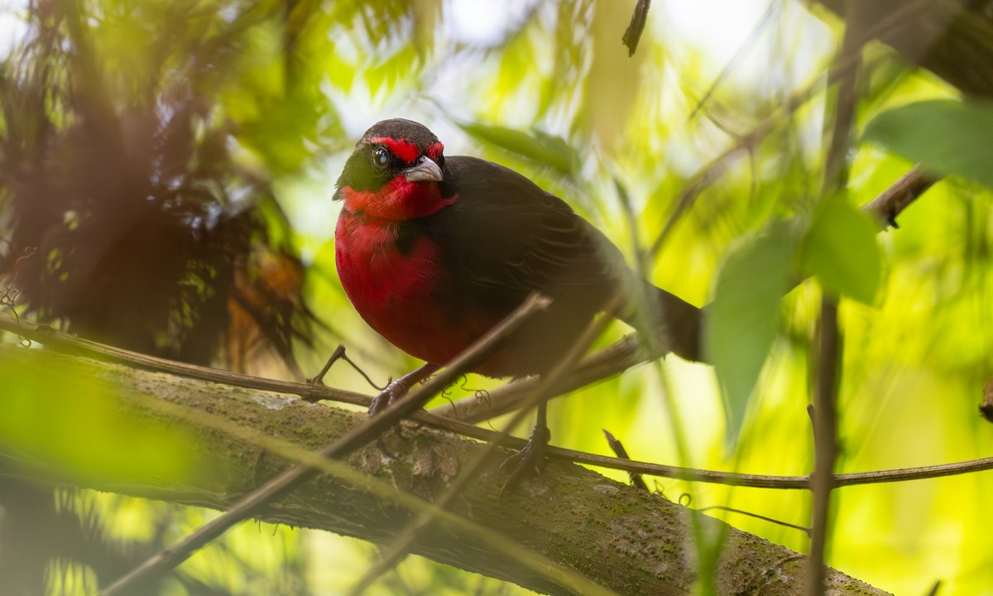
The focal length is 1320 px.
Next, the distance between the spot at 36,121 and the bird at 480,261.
16.8 cm
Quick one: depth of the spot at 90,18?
45.6 cm
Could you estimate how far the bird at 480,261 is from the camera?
50.8 cm
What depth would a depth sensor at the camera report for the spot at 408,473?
48.6 cm
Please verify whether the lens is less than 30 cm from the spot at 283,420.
no
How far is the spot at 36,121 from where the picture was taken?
45.2 cm
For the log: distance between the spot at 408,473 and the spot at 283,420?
5.8 cm
